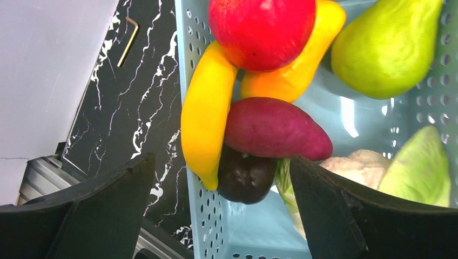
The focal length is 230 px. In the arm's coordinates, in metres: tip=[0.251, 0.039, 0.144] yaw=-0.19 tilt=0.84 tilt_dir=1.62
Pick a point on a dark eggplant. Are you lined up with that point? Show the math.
Dark eggplant: pixel (246, 178)
Where the gripper would land if lowered straight down: (237, 148)
Gap right in the image ~ 0.005 m
Gap up in the image ~ -0.031 m
Image right, in the arm's axes = (cos(yaw), sin(yaw)) = (cos(-0.19), sin(-0.19)) = (0.982, -0.189)
Image up, in the arm's axes = (-sin(yaw), cos(yaw)) = (0.189, 0.982)
Move = gap right * image right + gap up * image up = 0.005 * (0.982, -0.189) + (-0.031) * (0.189, 0.982) = (-0.001, -0.031) m
Goal = tip + move = (0.251, 0.039) + (-0.001, -0.031) = (0.250, 0.008) m
Distance to move = sqrt((-0.001)**2 + (-0.031)**2) = 0.031 m
Lined up (within 0.02 m)? 0.031 >= 0.02, so no
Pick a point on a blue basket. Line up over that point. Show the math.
Blue basket: pixel (194, 216)
Where the gripper would land if lowered straight down: (237, 148)
Gap right in the image ~ -0.036 m
Gap up in the image ~ -0.061 m
Image right, in the arm's axes = (cos(yaw), sin(yaw)) = (cos(-0.19), sin(-0.19)) = (0.982, -0.189)
Image up, in the arm's axes = (-sin(yaw), cos(yaw)) = (0.189, 0.982)
Move = gap right * image right + gap up * image up = -0.036 * (0.982, -0.189) + (-0.061) * (0.189, 0.982) = (-0.047, -0.053) m
Goal = tip + move = (0.251, 0.039) + (-0.047, -0.053) = (0.204, -0.014) m
Distance to move = sqrt((-0.047)**2 + (-0.053)**2) = 0.071 m
Lined up already (within 0.02 m)? 0.071 >= 0.02, so no
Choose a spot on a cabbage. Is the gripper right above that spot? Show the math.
Cabbage: pixel (421, 167)
Where the gripper would land if lowered straight down: (237, 148)
Gap right in the image ~ 0.132 m
Gap up in the image ~ -0.007 m
Image right, in the arm's axes = (cos(yaw), sin(yaw)) = (cos(-0.19), sin(-0.19)) = (0.982, -0.189)
Image up, in the arm's axes = (-sin(yaw), cos(yaw)) = (0.189, 0.982)
Move = gap right * image right + gap up * image up = 0.132 * (0.982, -0.189) + (-0.007) * (0.189, 0.982) = (0.128, -0.032) m
Goal = tip + move = (0.251, 0.039) + (0.128, -0.032) = (0.379, 0.007) m
Distance to move = sqrt(0.128**2 + (-0.032)**2) = 0.132 m
Lined up (within 0.02 m)? 0.132 >= 0.02, so no
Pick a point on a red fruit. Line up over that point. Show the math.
Red fruit: pixel (259, 27)
Where the gripper would land if lowered straight down: (237, 148)
Gap right in the image ~ 0.023 m
Gap up in the image ~ 0.084 m
Image right, in the arm's axes = (cos(yaw), sin(yaw)) = (cos(-0.19), sin(-0.19)) = (0.982, -0.189)
Image up, in the arm's axes = (-sin(yaw), cos(yaw)) = (0.189, 0.982)
Move = gap right * image right + gap up * image up = 0.023 * (0.982, -0.189) + 0.084 * (0.189, 0.982) = (0.038, 0.078) m
Goal = tip + move = (0.251, 0.039) + (0.038, 0.078) = (0.289, 0.117) m
Distance to move = sqrt(0.038**2 + 0.078**2) = 0.087 m
Lined up already (within 0.02 m)? 0.087 >= 0.02, so no
